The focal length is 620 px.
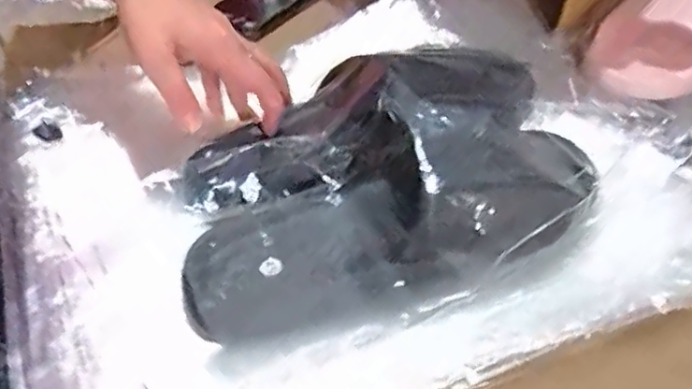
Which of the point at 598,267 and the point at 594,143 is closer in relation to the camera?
the point at 598,267

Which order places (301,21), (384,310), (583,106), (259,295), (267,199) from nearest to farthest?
(384,310)
(259,295)
(267,199)
(583,106)
(301,21)

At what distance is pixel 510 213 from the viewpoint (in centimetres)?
34.9

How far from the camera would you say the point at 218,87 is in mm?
516

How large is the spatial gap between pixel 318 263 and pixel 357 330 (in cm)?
5.3

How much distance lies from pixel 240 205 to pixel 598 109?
26.0 cm

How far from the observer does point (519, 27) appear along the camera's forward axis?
1.850 feet

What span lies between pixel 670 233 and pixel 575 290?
7.5cm

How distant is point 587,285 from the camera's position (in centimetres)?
37.0

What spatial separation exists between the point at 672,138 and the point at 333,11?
40.9 cm

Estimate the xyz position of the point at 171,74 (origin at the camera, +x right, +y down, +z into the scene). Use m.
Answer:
(-0.121, -0.083, 0.426)

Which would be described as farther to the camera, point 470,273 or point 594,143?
point 594,143

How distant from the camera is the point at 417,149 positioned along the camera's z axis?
37.1 centimetres

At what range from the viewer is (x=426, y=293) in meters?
0.34

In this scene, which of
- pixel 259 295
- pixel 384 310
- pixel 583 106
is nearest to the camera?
pixel 384 310

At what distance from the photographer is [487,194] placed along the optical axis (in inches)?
13.94

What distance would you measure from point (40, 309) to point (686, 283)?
38.0 cm

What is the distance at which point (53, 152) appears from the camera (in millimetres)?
442

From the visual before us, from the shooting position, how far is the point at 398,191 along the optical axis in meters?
0.37

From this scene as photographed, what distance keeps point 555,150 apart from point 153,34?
281 millimetres

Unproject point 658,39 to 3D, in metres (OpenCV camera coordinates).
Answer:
(0.221, -0.110, 0.446)

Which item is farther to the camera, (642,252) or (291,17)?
(291,17)

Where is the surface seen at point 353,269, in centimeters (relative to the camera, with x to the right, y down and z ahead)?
(0.4, 4.3, 36.2)
